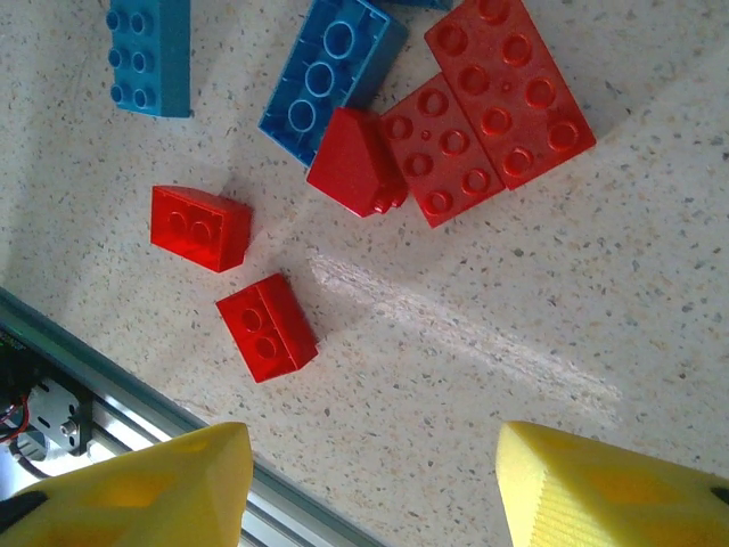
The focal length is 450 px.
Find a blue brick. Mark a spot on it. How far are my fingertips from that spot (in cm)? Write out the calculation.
Where the fingertips would meet: pixel (372, 443), depth ≈ 9.3 cm
Blue brick: pixel (347, 45), depth ≈ 17.1 cm
Forward = object depth − fingertip depth = 17.1 − 9.3 = 7.8 cm
Right of the fingertips ≈ -0.8 cm
Down from the fingertips ≈ -12.4 cm
Straight-line distance = √(forward² + right² + down²) = √(7.8² + (-0.8)² + (-12.4)²) = 14.7 cm
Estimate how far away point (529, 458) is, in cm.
7.6
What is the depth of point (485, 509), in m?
0.22
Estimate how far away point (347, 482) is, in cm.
25.9
